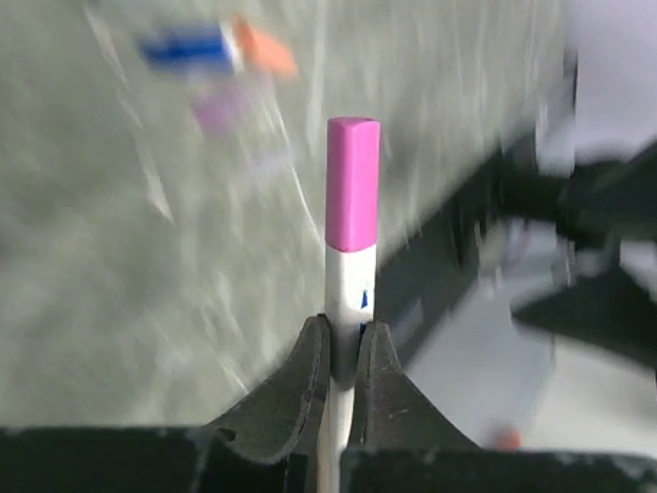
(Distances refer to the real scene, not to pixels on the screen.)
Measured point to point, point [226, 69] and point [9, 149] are 0.097 metres apart.
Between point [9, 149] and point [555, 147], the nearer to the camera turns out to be point [9, 149].
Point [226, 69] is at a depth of 0.249 metres.
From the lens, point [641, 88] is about 0.679 metres away.
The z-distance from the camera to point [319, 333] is 0.128 metres.
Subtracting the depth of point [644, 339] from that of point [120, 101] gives -0.052 metres.
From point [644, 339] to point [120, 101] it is 0.257 metres.
